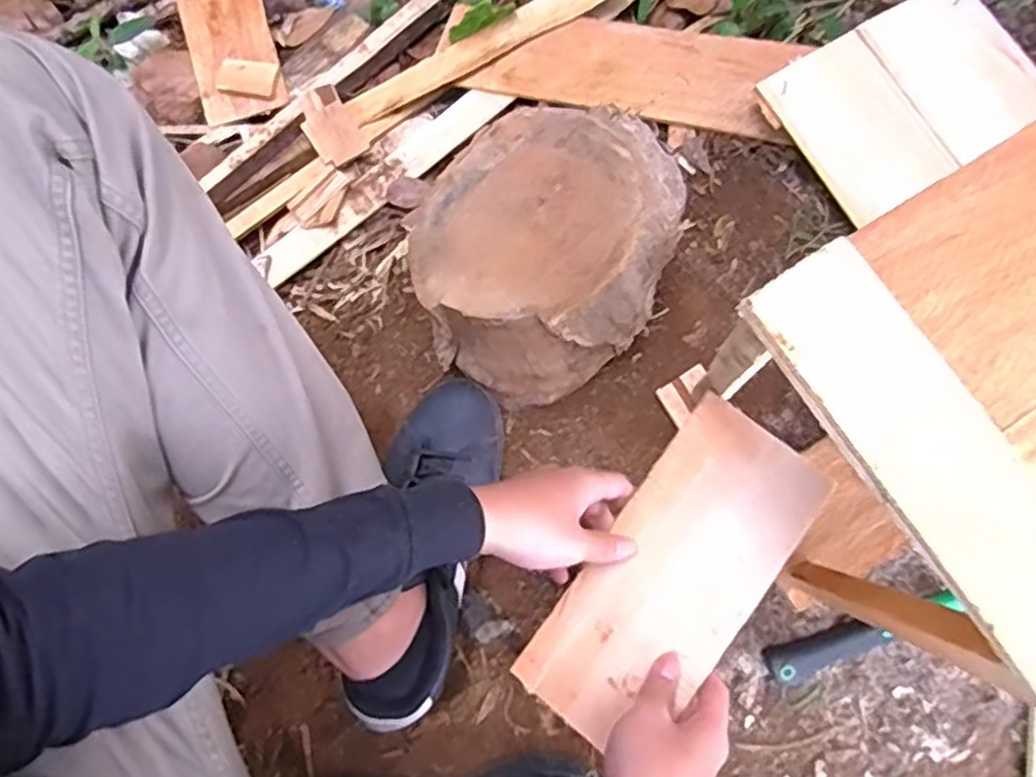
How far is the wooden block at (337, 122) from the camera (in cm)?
87.7
